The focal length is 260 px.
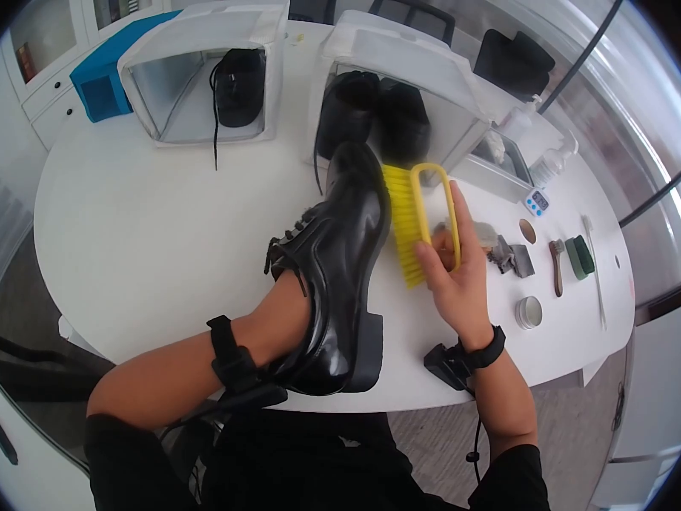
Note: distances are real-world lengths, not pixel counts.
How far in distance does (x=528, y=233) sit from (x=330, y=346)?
50.9 centimetres

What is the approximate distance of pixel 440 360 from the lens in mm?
277

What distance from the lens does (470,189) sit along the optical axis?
47.2 cm

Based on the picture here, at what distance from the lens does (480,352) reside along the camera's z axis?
25.5 centimetres

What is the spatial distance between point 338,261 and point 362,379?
11.4 centimetres

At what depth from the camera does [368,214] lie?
0.851ft

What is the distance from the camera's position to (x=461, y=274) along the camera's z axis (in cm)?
25.3

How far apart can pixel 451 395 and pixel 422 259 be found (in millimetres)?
197

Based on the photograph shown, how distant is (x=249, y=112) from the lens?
0.382 m

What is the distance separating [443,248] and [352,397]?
208mm

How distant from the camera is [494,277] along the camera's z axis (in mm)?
399

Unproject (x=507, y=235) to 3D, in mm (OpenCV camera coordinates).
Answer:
(337, -42, 446)

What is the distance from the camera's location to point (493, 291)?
390mm

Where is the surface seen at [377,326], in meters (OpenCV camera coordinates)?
(0.036, 0.068, 0.245)

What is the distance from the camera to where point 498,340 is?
0.841 ft

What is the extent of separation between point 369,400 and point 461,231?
8.65 inches

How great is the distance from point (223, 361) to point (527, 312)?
465mm

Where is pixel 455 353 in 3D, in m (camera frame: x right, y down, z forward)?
(0.140, 0.117, 0.277)
